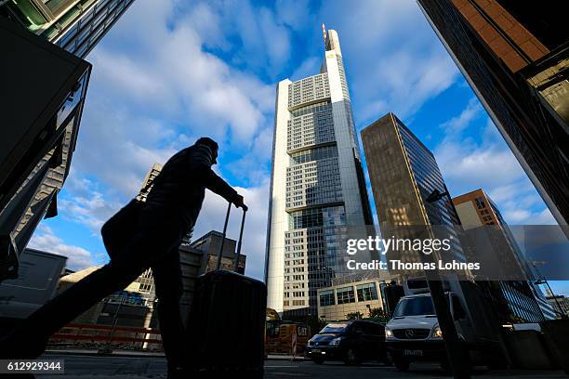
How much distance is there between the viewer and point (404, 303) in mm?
7418

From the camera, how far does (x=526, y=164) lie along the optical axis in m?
17.7

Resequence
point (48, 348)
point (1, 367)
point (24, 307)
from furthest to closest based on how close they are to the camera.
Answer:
point (48, 348)
point (24, 307)
point (1, 367)

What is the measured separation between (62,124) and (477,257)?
256 ft

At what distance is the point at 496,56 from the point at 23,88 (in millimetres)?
13832

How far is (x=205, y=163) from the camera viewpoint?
6.33 feet

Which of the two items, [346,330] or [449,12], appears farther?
[449,12]

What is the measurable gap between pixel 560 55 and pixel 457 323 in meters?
6.86

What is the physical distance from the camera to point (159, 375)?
9.64 ft

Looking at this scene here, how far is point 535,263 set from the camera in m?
32.9

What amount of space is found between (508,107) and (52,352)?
71.3ft

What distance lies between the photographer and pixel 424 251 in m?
3.74

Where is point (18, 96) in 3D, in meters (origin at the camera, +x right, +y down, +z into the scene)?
(-2.17, -0.76, 1.95)

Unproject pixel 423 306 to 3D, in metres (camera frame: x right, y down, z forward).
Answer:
(4.01, 3.36, 6.88)

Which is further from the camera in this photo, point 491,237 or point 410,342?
point 491,237

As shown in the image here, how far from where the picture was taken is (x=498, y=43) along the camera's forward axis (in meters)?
9.44

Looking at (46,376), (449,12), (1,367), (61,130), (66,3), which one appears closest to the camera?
(1,367)

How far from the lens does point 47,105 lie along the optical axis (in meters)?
2.08

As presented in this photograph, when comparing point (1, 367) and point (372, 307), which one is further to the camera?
point (372, 307)

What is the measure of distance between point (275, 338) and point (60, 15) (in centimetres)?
2149

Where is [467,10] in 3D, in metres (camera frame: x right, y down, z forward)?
(8.83, -8.65, 11.55)

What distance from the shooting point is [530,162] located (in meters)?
16.6

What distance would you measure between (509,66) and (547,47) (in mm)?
1033
